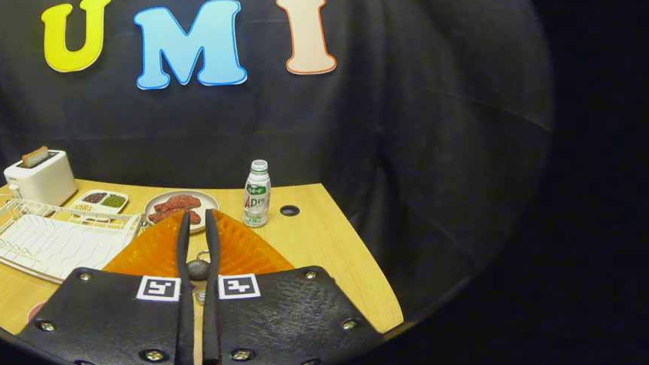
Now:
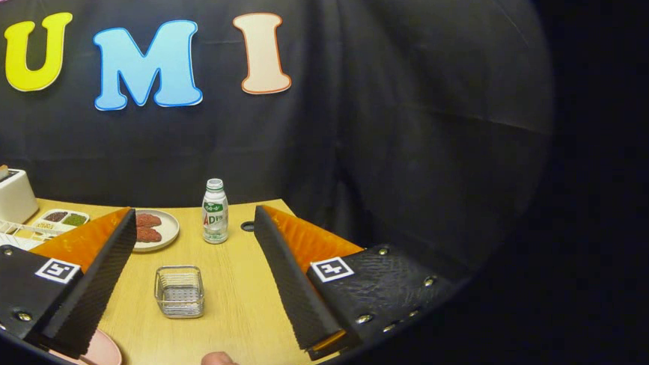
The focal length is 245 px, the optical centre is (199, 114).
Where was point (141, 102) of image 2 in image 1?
[184, 80]
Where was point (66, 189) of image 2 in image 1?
[107, 170]
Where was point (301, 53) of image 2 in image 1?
[345, 34]
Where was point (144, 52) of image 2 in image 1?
[186, 31]
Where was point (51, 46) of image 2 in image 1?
[90, 27]
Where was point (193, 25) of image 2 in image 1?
[236, 4]
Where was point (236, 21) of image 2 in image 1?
[280, 0]
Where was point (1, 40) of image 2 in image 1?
[38, 23]
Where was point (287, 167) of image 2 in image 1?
[330, 150]
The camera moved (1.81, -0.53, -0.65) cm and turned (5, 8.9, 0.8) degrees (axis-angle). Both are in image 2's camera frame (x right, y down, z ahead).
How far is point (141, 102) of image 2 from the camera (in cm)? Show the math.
Same point in image 1: (184, 80)
Lens distortion: small
With the camera's turn undone = (184, 80) rotated by (-5, -8.9, -0.8) degrees = (145, 102)
Disparity in x = 145 - 141 = 4 px, too small to triangulate
Depth by eye ≈ 72.8 cm
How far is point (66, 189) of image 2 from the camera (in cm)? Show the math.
Same point in image 1: (107, 170)
Lens distortion: too large to triangulate
Depth by eye ≈ 73.5 cm
